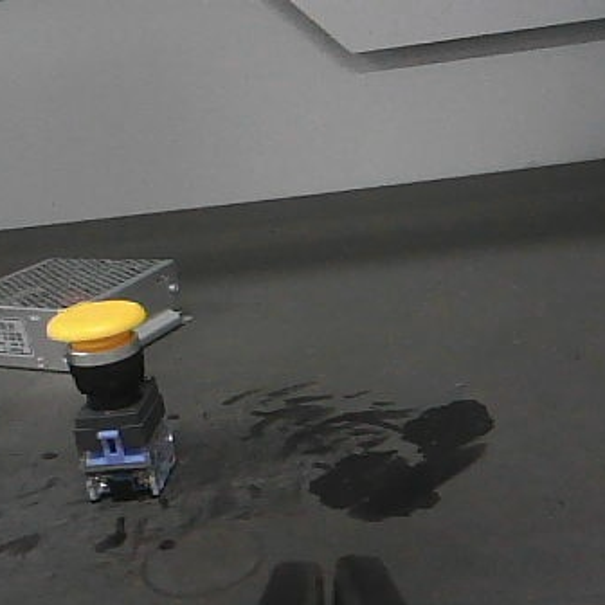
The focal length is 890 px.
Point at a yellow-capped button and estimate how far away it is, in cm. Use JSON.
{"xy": [99, 325], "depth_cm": 34.1}
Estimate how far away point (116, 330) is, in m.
0.341
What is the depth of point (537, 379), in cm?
42.6
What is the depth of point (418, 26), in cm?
83.8
